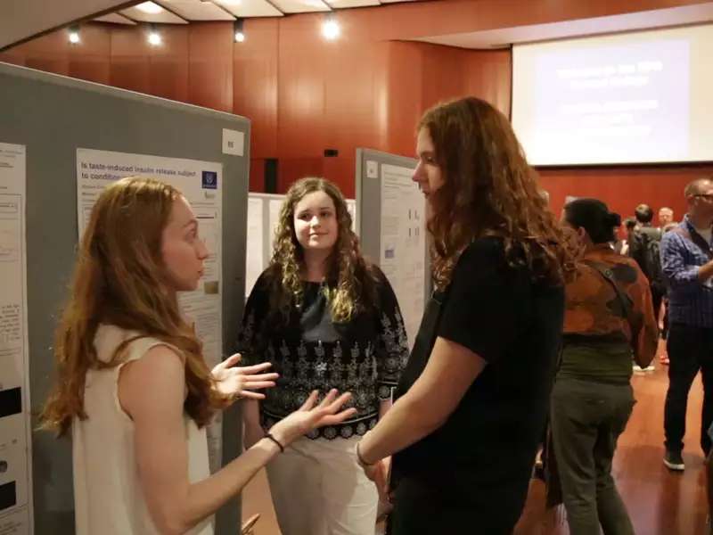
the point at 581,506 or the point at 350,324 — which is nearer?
the point at 350,324

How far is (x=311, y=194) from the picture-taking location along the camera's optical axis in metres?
1.91

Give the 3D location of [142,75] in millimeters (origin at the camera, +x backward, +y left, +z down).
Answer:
(-8344, 2863, -2565)

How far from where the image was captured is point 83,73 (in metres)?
7.98

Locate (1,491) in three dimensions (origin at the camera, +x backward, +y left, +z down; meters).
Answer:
(-1.18, 0.67, 0.43)

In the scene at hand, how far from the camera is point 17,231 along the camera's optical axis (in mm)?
1180

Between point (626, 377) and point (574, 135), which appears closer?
point (626, 377)

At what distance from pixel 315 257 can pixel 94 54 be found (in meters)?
7.47

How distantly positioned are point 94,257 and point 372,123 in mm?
6865

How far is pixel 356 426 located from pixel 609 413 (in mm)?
989

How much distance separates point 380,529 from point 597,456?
98 centimetres

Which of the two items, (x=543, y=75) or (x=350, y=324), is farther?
(x=543, y=75)

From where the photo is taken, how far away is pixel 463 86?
26.9 feet

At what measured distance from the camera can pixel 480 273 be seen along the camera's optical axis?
1034mm

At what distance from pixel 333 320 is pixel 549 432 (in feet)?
3.99

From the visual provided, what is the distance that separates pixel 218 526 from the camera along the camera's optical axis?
72.2 inches

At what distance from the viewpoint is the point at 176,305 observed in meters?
1.10

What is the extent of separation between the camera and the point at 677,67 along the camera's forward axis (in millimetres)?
6945

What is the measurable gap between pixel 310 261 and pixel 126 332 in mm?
969

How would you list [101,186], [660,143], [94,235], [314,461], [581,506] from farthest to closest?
[660,143], [581,506], [314,461], [101,186], [94,235]

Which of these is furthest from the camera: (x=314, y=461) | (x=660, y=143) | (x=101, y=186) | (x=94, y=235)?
(x=660, y=143)

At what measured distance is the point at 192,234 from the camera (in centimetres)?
112

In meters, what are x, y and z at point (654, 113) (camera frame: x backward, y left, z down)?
(-7.14, -3.41, -1.76)
